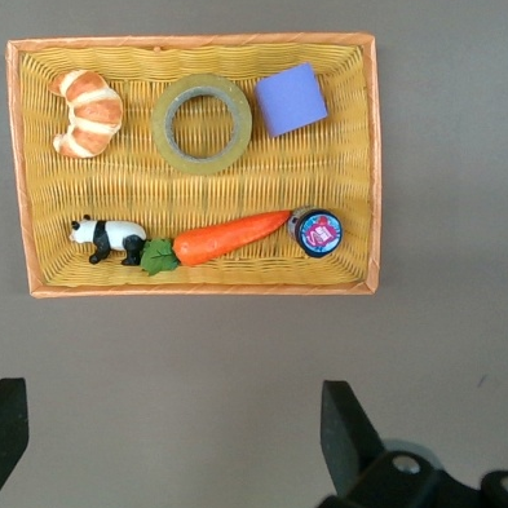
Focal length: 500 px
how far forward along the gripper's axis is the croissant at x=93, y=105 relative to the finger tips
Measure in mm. About 404 mm, forward only.
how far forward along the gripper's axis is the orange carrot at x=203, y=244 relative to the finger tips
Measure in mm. About 424 mm, forward only.
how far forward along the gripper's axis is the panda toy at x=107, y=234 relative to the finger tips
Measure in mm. About 430 mm, forward only.
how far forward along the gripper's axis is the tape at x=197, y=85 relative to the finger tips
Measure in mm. About 400 mm, forward only.
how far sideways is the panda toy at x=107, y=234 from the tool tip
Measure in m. 0.106 m left, approximately.
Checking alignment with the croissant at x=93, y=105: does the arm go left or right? I'd say left.
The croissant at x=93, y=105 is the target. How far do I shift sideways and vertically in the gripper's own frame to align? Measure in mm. Move 114 mm left and 156 mm up.
